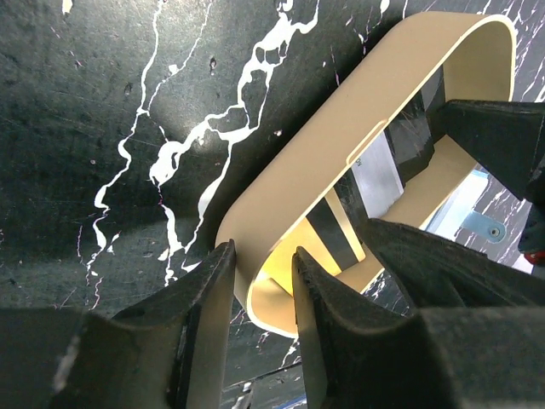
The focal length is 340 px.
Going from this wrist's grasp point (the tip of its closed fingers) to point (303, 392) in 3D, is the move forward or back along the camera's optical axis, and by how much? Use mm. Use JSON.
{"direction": "back", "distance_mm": 61}

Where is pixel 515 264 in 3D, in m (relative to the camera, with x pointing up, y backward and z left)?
(-0.116, -0.663, -0.501)

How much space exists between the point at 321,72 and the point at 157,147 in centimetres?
8.6

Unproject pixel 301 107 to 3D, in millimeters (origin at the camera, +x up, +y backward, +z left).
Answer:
(49, -167, -18)

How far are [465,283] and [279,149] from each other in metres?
0.10

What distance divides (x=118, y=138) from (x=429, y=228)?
0.28 metres

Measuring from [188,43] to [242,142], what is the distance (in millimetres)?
49

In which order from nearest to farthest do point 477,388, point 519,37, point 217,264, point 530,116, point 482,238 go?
point 477,388, point 217,264, point 530,116, point 519,37, point 482,238

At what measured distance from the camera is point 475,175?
1.014 ft

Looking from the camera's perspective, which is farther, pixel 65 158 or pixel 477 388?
pixel 65 158

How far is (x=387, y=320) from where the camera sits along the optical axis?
0.117 ft

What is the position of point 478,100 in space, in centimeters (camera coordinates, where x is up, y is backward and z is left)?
(5.8, -18.0, -11.6)

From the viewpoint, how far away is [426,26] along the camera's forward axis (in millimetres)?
151

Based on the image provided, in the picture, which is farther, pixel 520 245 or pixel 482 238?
pixel 482 238

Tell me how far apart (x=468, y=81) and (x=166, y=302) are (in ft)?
0.67

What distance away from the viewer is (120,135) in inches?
4.93

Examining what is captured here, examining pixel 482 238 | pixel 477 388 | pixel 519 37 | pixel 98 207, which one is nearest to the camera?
pixel 477 388

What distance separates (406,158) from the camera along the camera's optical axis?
8.02 inches

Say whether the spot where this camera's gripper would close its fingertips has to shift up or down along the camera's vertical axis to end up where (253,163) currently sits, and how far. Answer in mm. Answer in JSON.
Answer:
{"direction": "up", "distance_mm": 41}

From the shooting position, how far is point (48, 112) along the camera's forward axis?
109 mm

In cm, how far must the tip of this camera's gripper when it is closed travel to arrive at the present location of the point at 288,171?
3.7

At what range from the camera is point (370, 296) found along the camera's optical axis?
33.6 cm

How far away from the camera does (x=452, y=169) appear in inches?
8.48

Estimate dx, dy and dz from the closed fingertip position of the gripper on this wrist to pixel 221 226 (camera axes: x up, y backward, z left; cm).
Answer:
(0.9, -1.5, 2.0)

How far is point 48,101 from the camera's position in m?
0.11

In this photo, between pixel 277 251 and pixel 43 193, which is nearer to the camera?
pixel 43 193

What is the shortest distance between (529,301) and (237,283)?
0.347ft
